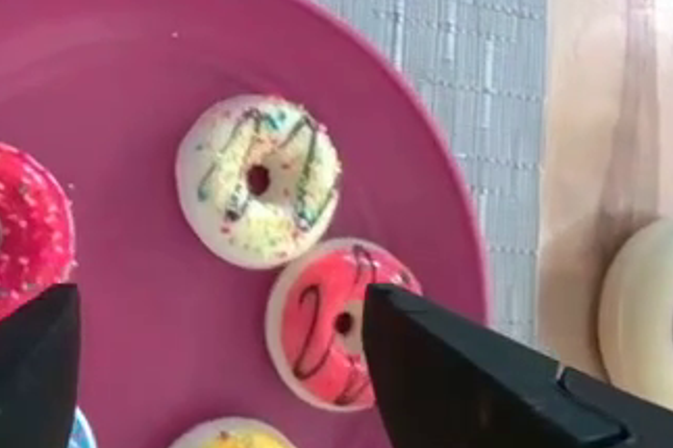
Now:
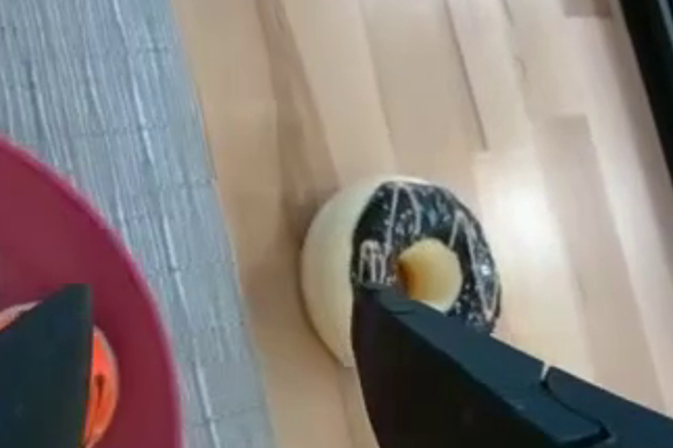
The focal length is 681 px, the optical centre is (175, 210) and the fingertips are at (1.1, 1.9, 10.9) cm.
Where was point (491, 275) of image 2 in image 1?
out of view
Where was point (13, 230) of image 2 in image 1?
[360, 160]
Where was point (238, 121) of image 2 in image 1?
[576, 115]
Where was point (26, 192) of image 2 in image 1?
[389, 123]
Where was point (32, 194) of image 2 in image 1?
[396, 129]
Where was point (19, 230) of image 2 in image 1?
[366, 161]
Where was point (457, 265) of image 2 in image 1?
out of view
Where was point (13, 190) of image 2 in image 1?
[375, 117]
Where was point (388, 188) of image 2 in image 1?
out of view
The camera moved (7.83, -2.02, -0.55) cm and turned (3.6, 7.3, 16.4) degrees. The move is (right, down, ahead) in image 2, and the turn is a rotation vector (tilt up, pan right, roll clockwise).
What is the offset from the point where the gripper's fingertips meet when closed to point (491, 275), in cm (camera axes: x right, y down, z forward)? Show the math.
In image 1: out of view, so can't triangulate
Depth ≈ 26.8 cm
Right of the camera = (x - centre x) × depth / focal length = (491 - 175) × 26.8 / 681 = 12.4 cm
Down from the camera = (y - centre y) × depth / focal length = (275 - 210) × 26.8 / 681 = 2.6 cm
Offset = (right, down, depth) - fingertips = (12.4, 2.6, 26.8) - (1.1, 1.9, 10.9) = (11.3, 0.7, 15.9) cm
Would closing now pinch that exact spot? no
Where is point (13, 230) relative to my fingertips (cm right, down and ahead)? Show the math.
In image 1: (360, 160)
Lens distortion: small
With the camera's turn undone = (360, 160) rotated by (-3.6, -7.3, -16.4) degrees = (255, 166)
Parallax in x = 255 - 13 = 242 px
Pixels from centre = 255 - 175 = 80 px
Depth = (focal length × move right - pixels from centre × move ahead) / parallax = (681 × 7.83 - 80 × (-0.55)) / 242 = (5332.23 - (-44)) / 242 = 5376.23 / 242 = 22.2 cm
Right of the camera = (x - centre x) × depth / focal length = (13 - 175) × 22.2 / 681 = -5.3 cm
Down from the camera = (y - centre y) × depth / focal length = (230 - 210) × 22.2 / 681 = 0.7 cm
Offset = (right, down, depth) - fingertips = (-5.3, 0.7, 22.2) - (1.1, 1.9, 10.9) = (-6.4, -1.2, 11.3) cm
Would closing now pinch that exact spot? no
